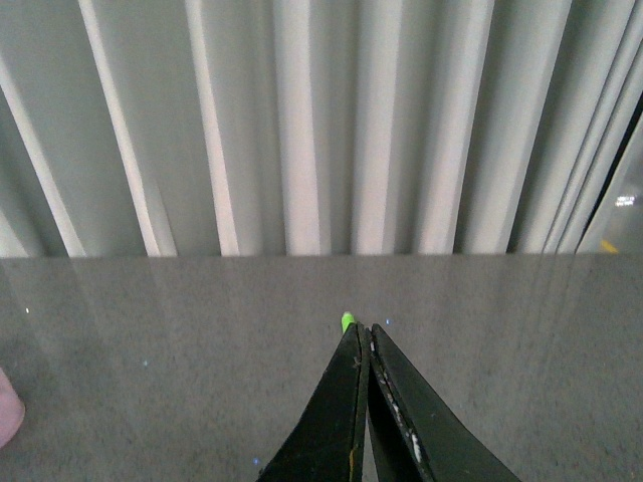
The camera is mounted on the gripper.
Operator: Distance of the surface at (516, 387) from the lens?
Robot: Looks like 42.5 cm.
Operator: which is deeper the surface at (350, 159) or the surface at (143, 63)
Robot: It's the surface at (350, 159).
Operator: So how far away from us is the surface at (575, 259) in this picture?
Robot: Around 64.9 cm.
Operator: Please report the distance between the lens and the surface at (314, 230).
Robot: Its depth is about 65.0 cm.
Operator: Would you say the surface at (56, 185) sits under 40 cm away from the camera? Yes or no?
Robot: No
Operator: At what distance from the camera does the surface at (479, 210) appear?
Robot: The surface at (479, 210) sits about 64.1 cm away.
